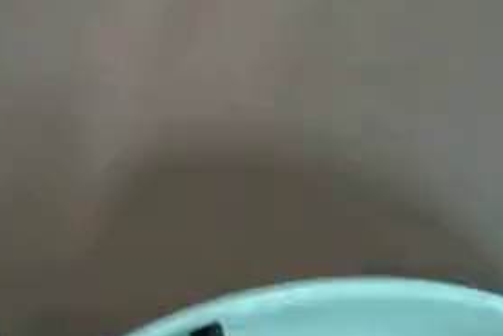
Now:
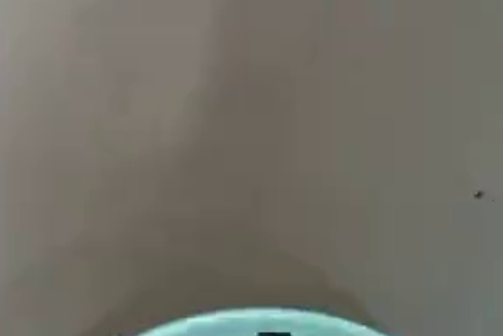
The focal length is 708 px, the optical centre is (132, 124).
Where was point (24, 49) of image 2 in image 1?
out of view
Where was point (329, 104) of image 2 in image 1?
out of view
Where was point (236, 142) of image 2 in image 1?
[481, 29]
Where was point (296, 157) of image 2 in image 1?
out of view
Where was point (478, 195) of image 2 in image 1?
out of view
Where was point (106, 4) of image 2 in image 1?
out of view
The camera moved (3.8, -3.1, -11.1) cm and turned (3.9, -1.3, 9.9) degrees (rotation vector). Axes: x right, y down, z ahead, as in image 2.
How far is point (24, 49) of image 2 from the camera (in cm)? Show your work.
Same point in image 1: out of view, so can't triangulate
Depth by eye ~ 25.6 cm
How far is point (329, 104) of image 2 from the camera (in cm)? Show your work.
Same point in image 1: out of view, so can't triangulate
Depth by eye ~ 26.8 cm
